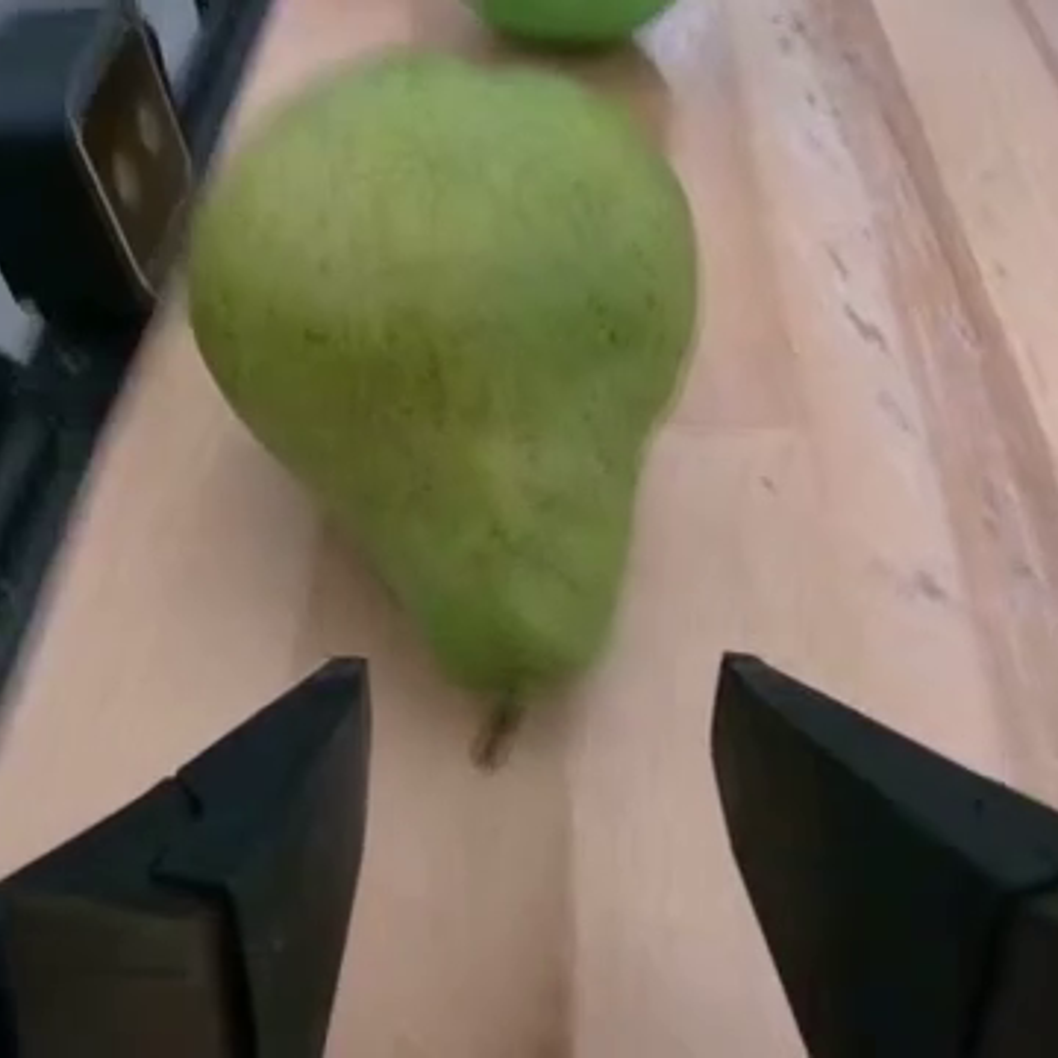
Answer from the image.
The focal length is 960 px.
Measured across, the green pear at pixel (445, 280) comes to 2.7 inches.
